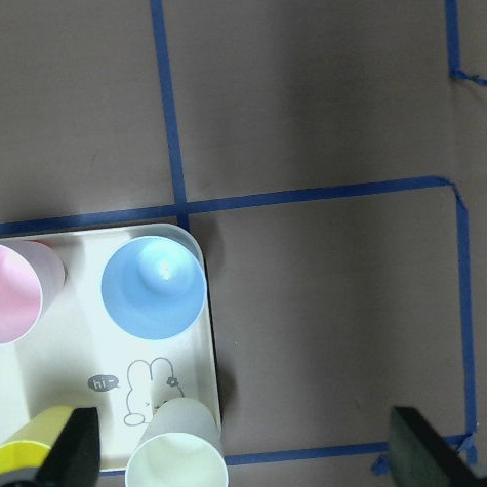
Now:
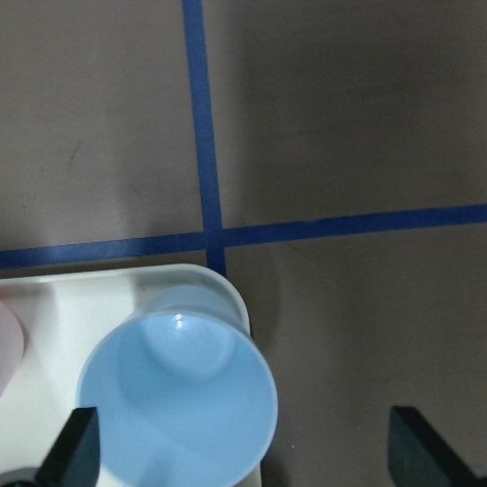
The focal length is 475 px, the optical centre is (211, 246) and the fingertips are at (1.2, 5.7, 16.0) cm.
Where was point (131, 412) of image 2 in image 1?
[131, 306]
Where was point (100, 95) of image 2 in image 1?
[110, 122]
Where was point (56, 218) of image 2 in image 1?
[84, 197]
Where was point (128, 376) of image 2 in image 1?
[128, 288]
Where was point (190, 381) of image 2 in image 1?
[167, 298]
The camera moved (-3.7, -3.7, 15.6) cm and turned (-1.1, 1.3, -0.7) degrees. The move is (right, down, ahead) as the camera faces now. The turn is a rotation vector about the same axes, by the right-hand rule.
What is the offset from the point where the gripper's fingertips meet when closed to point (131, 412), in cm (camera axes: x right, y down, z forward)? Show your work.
In image 1: (131, 306)
Lens distortion: small
Without the rotation = (131, 306) rotated by (1.1, -1.3, 0.7) degrees = (119, 296)
Shift in y = 296 - 412 = -116 px
Pixels from centre = 296 - 246 = 50 px
Depth = (focal length × move down - pixels from centre × move ahead) / shift = (475 × (-3.7) - 50 × 15.6) / (-116) = (-1757.5 - 780) / (-116) = -2537.5 / (-116) = 21.9 cm
Right of the camera = (x - centre x) × depth / focal length = (131 - 211) × 21.9 / 475 = -3.7 cm
Down from the camera = (y - centre y) × depth / focal length = (412 - 246) × 21.9 / 475 = 7.7 cm
From the fingertips = (right, down, depth) - fingertips = (-3.7, 7.7, 21.9) - (1.2, 5.7, 16.0) = (-4.9, 2.0, 5.9) cm
Between the fingers? no
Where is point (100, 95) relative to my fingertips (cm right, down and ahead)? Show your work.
In image 1: (110, 122)
Lens distortion: small
Without the rotation = (110, 122) rotated by (1.1, -1.3, 0.7) degrees = (100, 110)
Shift in y = 110 - 95 = 15 px
Pixels from centre = 110 - 246 = -136 px
Depth = (focal length × move down - pixels from centre × move ahead) / shift = (475 × (-3.7) - (-136) × 15.6) / 15 = (-1757.5 - (-2121.6)) / 15 = 364.1 / 15 = 24.3 cm
Right of the camera = (x - centre x) × depth / focal length = (100 - 211) × 24.3 / 475 = -5.7 cm
Down from the camera = (y - centre y) × depth / focal length = (95 - 246) × 24.3 / 475 = -7.7 cm
From the fingertips = (right, down, depth) - fingertips = (-5.7, -7.7, 24.3) - (1.2, 5.7, 16.0) = (-6.9, -13.4, 8.3) cm
Between the fingers? no
